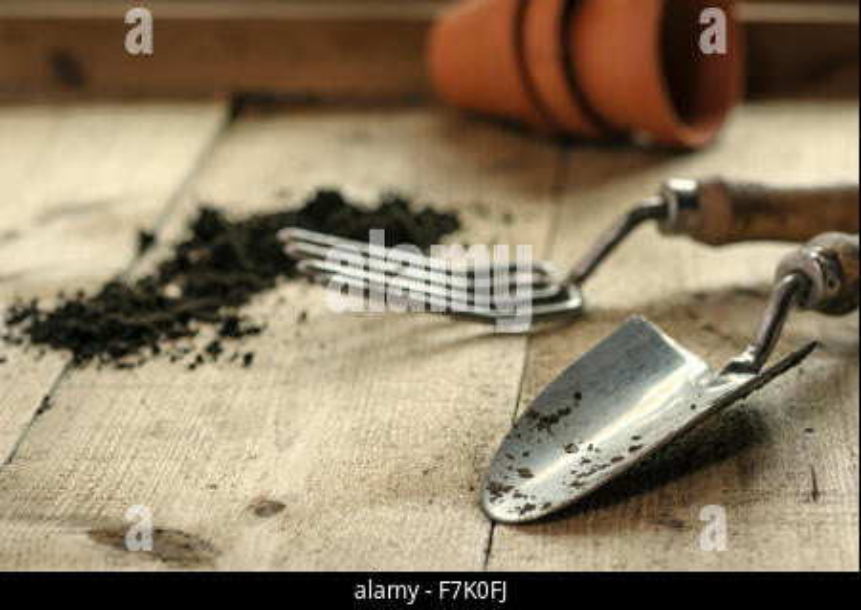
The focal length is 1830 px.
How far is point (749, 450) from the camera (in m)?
0.68
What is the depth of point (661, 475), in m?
0.66
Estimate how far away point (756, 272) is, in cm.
83.0
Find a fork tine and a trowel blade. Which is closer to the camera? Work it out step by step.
Fork tine: pixel (463, 308), depth ≈ 77.8 cm
Trowel blade: pixel (609, 421), depth ≈ 67.8 cm
Depths: 67.8 < 77.8
Closer to the camera: trowel blade
